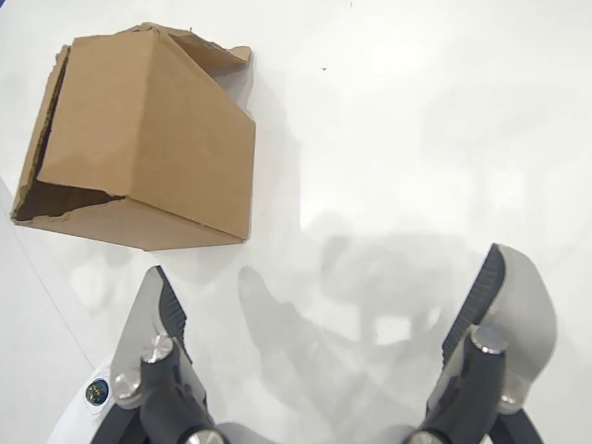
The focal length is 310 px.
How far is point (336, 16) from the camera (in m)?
0.192
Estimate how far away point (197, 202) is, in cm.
14.4
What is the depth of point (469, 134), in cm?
15.5
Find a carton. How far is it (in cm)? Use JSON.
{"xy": [149, 136], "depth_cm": 11.9}
